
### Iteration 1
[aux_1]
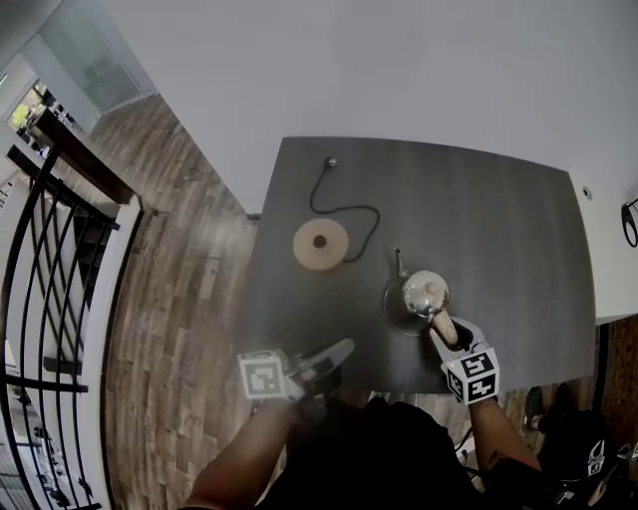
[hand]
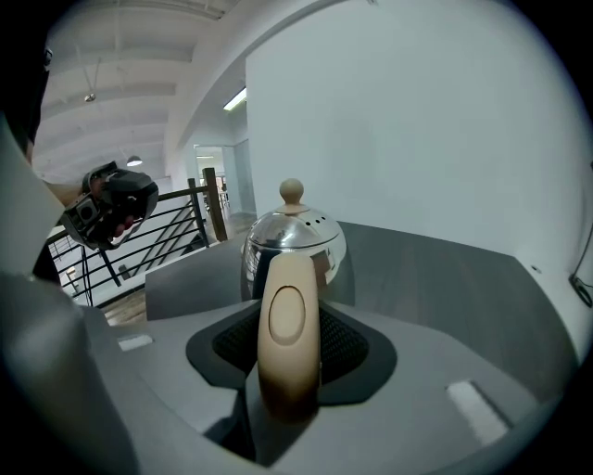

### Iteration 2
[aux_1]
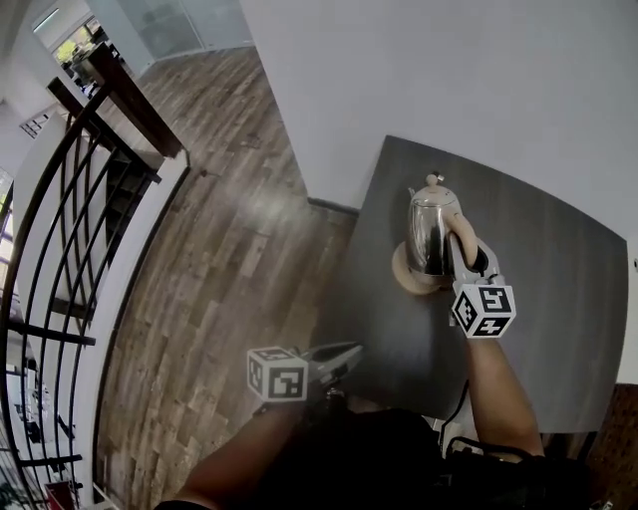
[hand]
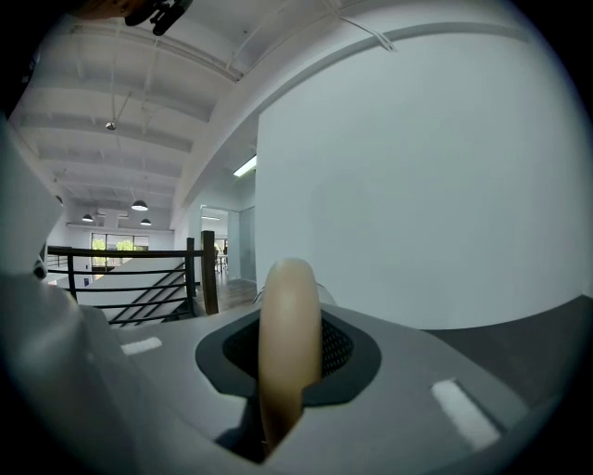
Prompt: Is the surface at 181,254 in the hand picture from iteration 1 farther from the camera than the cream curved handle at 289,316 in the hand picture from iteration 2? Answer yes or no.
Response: Yes.

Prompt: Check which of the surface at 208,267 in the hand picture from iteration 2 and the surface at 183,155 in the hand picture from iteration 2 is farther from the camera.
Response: The surface at 183,155 in the hand picture from iteration 2.

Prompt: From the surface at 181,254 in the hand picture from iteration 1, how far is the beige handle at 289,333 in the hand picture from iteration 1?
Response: 2.77 metres.

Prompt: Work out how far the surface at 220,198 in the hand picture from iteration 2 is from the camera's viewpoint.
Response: 4.05 metres.

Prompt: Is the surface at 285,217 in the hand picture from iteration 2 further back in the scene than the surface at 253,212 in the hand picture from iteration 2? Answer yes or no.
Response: No.

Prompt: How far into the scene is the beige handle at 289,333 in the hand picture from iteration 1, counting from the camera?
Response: 0.08 metres.

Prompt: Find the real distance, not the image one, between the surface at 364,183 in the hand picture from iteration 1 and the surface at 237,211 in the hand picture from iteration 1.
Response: 4.92 metres.

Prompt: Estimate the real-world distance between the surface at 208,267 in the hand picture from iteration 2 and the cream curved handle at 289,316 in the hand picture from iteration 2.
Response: 1.95 metres.

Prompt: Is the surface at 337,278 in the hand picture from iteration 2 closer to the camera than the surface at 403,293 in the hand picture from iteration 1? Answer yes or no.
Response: No.

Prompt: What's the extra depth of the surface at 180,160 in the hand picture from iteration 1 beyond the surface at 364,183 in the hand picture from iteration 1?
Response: 2.66 metres.

